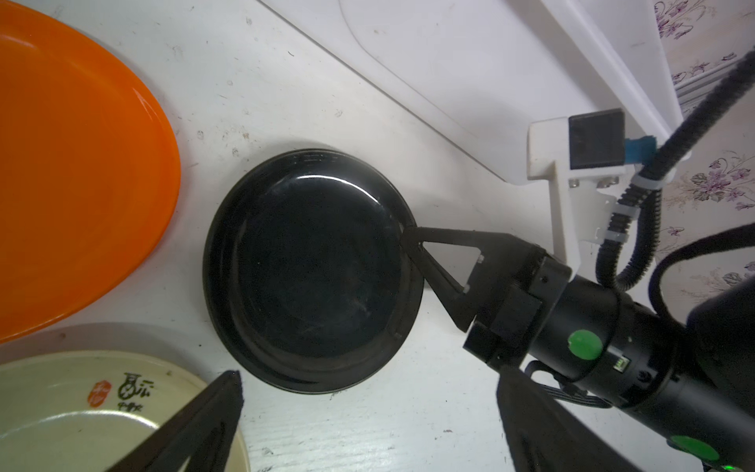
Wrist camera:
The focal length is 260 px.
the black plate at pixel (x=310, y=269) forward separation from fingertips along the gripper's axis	92 millimetres
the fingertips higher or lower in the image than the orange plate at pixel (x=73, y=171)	lower
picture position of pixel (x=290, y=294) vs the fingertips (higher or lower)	higher
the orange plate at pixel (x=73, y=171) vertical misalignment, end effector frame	up 54 millimetres
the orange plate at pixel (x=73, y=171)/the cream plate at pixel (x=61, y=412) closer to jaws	the cream plate
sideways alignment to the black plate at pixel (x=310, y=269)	left 44 millimetres
